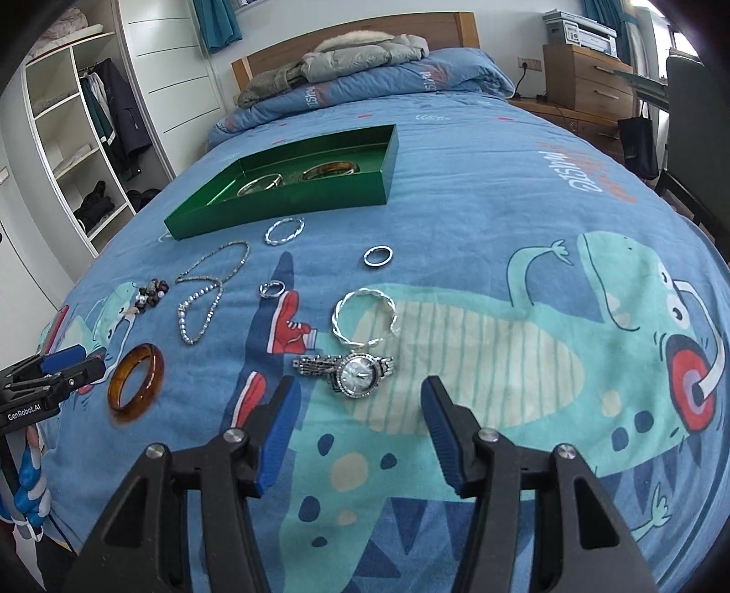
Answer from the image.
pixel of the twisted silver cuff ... 365,319
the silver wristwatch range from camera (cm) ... 14.6
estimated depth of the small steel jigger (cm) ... not in the image
